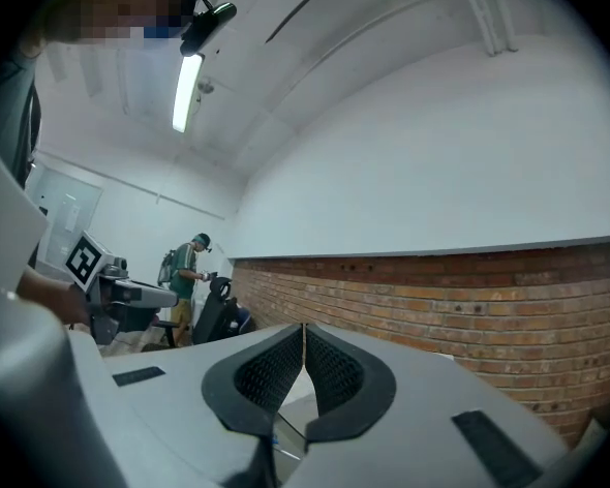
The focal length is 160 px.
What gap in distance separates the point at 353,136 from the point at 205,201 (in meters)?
2.625

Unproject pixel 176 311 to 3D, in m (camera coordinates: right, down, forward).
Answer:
(-1.451, 0.757, 1.393)

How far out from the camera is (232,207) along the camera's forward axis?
282.3 centimetres

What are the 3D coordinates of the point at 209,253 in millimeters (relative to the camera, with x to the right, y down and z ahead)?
(-1672, 170, 2496)

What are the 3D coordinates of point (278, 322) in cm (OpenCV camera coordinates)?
(-23.9, 70.0, 130.6)

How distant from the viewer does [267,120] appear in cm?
171.8

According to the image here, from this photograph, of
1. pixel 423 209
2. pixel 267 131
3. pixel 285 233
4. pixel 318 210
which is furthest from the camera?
pixel 267 131

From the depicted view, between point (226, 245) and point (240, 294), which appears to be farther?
point (226, 245)

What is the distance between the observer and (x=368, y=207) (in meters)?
0.818

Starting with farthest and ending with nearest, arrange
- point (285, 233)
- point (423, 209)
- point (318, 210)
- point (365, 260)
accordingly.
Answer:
point (285, 233) > point (318, 210) > point (365, 260) > point (423, 209)

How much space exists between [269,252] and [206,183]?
218.0 centimetres

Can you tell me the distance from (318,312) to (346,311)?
226 millimetres

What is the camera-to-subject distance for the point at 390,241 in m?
0.677

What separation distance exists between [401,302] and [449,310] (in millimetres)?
225

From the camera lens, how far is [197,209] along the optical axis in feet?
7.965

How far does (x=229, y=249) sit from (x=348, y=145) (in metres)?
2.448

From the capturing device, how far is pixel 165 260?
139.6 centimetres

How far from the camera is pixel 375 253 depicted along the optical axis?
2.439 ft

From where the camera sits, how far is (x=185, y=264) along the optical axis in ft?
4.799

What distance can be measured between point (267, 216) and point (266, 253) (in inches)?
18.88

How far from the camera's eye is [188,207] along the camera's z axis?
7.651 ft

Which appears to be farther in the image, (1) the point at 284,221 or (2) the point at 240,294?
(2) the point at 240,294

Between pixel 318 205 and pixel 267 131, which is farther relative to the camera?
pixel 267 131
